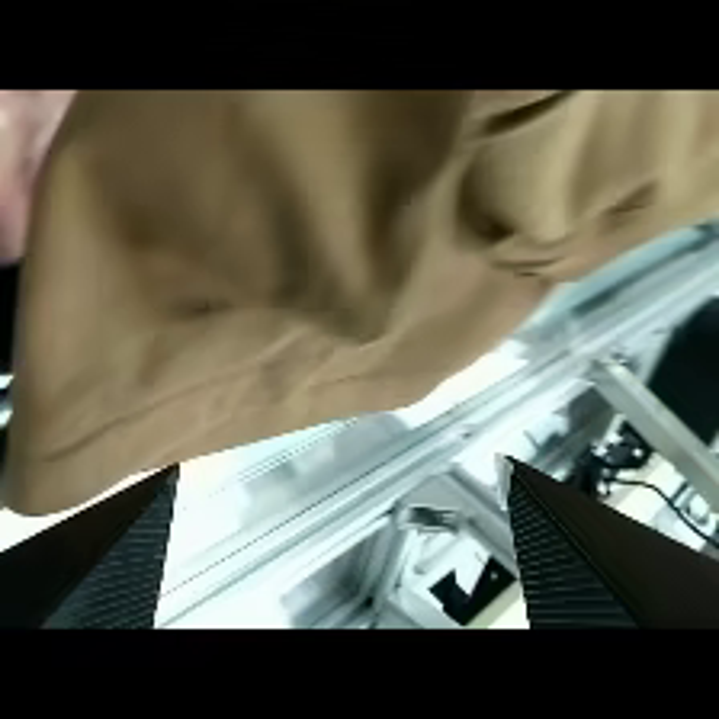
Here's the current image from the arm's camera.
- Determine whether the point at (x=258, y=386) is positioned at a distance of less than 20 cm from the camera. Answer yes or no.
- No.
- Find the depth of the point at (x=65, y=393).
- About 0.211 m.
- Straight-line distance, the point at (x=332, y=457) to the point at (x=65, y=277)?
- About 0.188 m.
